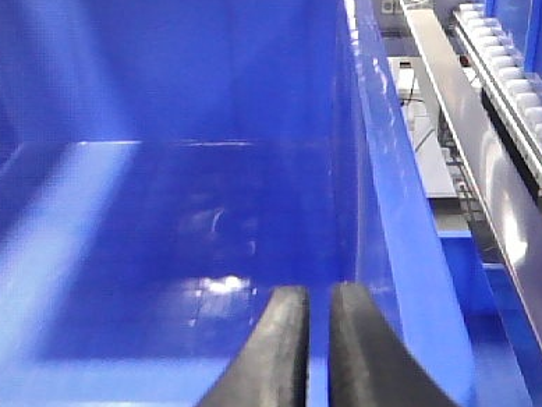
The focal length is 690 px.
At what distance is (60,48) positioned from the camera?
610mm

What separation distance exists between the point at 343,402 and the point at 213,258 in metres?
0.41

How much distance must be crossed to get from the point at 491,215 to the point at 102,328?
0.900 ft

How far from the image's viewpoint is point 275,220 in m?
0.53

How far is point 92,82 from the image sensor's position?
62.7cm

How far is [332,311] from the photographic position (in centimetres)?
10.6

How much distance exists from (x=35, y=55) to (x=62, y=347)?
0.980ft

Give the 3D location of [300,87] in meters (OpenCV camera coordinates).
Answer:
(0.026, -0.105, 0.617)

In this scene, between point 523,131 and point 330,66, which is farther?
point 523,131

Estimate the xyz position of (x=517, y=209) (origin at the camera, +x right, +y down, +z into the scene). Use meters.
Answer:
(0.178, 0.005, 0.489)

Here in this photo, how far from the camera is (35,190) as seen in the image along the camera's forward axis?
23.16 inches

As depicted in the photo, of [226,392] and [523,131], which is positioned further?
[523,131]

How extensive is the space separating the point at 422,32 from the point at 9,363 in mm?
627

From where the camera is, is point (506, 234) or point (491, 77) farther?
point (491, 77)

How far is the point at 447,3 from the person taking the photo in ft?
3.31

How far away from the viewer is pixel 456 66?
73.8 centimetres

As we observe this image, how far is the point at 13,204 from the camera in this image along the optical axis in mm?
570

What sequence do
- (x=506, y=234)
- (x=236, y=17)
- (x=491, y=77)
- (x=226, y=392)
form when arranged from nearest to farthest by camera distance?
(x=226, y=392) → (x=506, y=234) → (x=236, y=17) → (x=491, y=77)

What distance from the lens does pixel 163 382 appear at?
0.18m

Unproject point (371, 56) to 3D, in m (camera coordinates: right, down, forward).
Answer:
(0.054, -0.079, 0.363)

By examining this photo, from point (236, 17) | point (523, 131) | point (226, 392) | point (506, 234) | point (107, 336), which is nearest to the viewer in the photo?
point (226, 392)

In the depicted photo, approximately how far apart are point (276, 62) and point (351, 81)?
0.24 meters

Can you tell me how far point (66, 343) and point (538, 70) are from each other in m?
0.55
